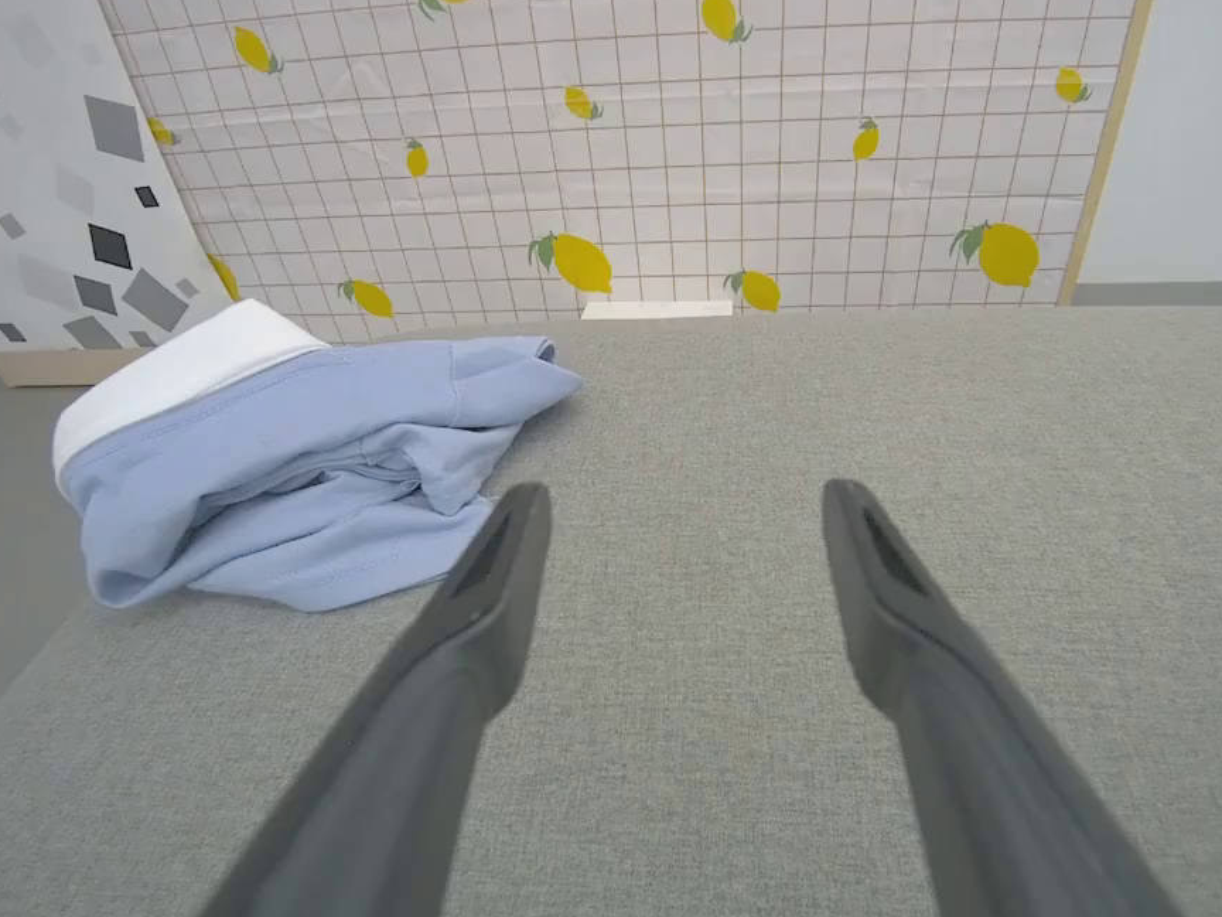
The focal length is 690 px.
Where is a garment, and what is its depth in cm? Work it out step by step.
Position in the image: (280, 491)
Opposite edges: (54, 451), (496, 461)
Size in pixels = sqrt((496 - 54)**2 + (461 - 451)**2) = 442 px
Actual size ~ 19.2 cm
Distance = focal length * actual size / size in pixels = 690 * 19.2 / 442 = 30.0 cm
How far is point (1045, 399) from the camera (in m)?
0.37
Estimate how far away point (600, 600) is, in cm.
28.2
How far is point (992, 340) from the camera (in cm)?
43.5
